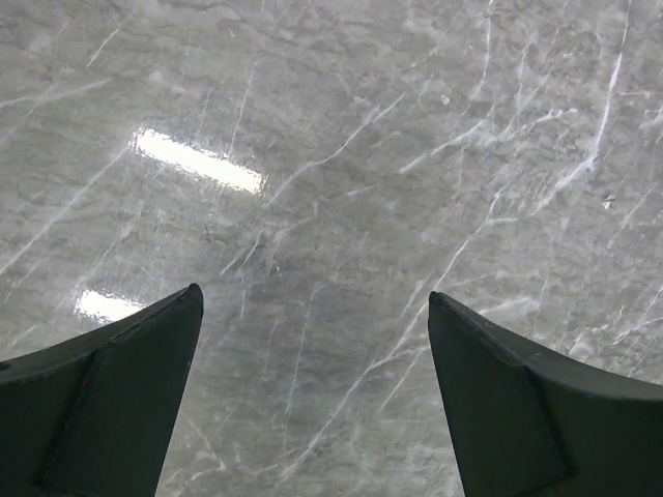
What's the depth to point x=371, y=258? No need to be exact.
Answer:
approximately 30 cm
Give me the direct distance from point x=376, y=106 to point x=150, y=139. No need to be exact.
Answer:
approximately 16 cm
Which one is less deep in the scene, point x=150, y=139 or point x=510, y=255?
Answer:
point x=150, y=139
